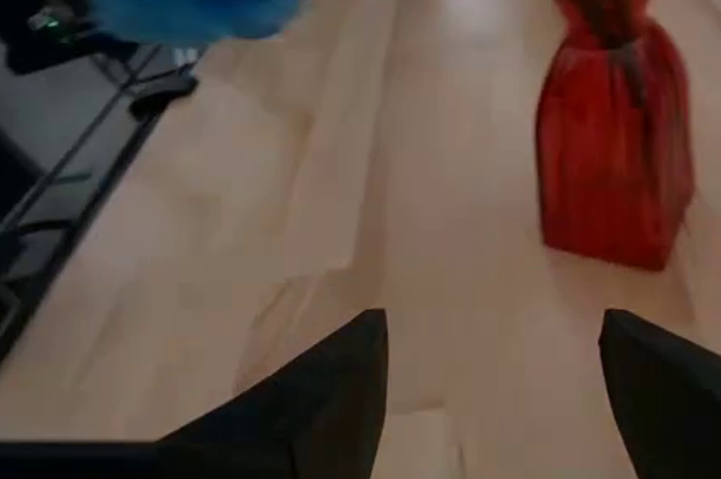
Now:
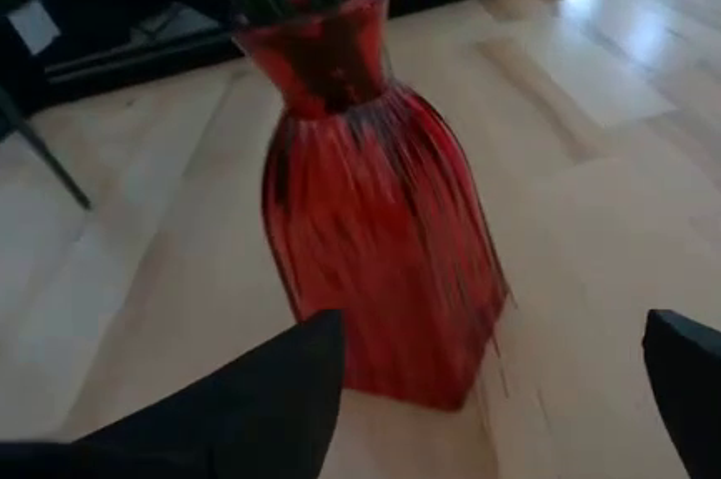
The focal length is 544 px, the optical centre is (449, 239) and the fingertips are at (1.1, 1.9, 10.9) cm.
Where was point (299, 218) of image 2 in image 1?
[563, 126]
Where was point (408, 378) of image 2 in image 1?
[623, 248]
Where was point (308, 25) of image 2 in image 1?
out of view
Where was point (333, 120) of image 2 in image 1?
[605, 54]
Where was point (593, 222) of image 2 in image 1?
out of view
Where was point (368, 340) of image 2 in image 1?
[594, 218]
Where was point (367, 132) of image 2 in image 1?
[629, 64]
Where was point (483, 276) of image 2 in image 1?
[684, 173]
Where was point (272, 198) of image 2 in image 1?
[545, 109]
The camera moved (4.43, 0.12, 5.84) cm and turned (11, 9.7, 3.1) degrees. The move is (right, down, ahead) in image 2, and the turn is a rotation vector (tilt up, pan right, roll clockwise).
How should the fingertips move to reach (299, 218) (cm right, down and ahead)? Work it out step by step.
In image 1: (563, 126)
Lens distortion: small
With the camera's turn undone = (563, 126) rotated by (-11, -9.7, -3.1) degrees = (464, 230)
Disparity in x = 464 − 299 = 165 px
Pixels from centre = 464 − 449 = 15 px
Depth = (focal length × move right − pixels from centre × move ahead) / disparity = (544 × 4.43 − 15 × 5.84) / 165 = (2409.92 − 87.6) / 165 = 2322.32 / 165 = 14.1 cm
Right of the camera = (x − centre x) × depth / focal length = (299 − 449) × 14.1 / 544 = -3.9 cm
Down from the camera = (y − centre y) × depth / focal length = (218 − 239) × 14.1 / 544 = -0.5 cm
From the fingertips = (right, down, depth) − fingertips = (-3.9, -0.5, 14.1) − (1.1, 1.9, 10.9) = (-5.0, -2.4, 3.2) cm
Between the fingers? no
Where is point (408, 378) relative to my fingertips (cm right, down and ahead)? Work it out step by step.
In image 1: (623, 248)
Lens distortion: small
With the camera's turn undone = (623, 248) rotated by (-11, -9.7, -3.1) degrees = (531, 345)
Disparity in x = 531 − 408 = 123 px
Pixels from centre = 531 − 449 = 82 px
Depth = (focal length × move right − pixels from centre × move ahead) / disparity = (544 × 4.43 − 82 × 5.84) / 123 = (2409.92 − 478.88) / 123 = 1931.04 / 123 = 15.7 cm
Right of the camera = (x − centre x) × depth / focal length = (408 − 449) × 15.7 / 544 = -1.2 cm
Down from the camera = (y − centre y) × depth / focal length = (378 − 239) × 15.7 / 544 = 4.0 cm
From the fingertips = (right, down, depth) − fingertips = (-1.2, 4.0, 15.7) − (1.1, 1.9, 10.9) = (-2.3, 2.1, 4.8) cm
Between the fingers? no
